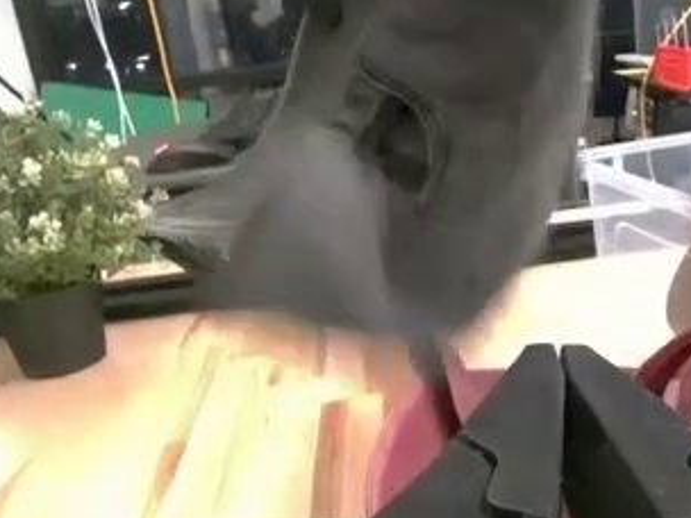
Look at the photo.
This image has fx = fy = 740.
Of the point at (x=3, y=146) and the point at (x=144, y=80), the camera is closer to the point at (x=3, y=146).
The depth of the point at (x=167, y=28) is 3.5 m.
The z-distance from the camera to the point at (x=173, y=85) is 3.5 m.
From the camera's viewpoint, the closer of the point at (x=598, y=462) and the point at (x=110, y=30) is the point at (x=598, y=462).
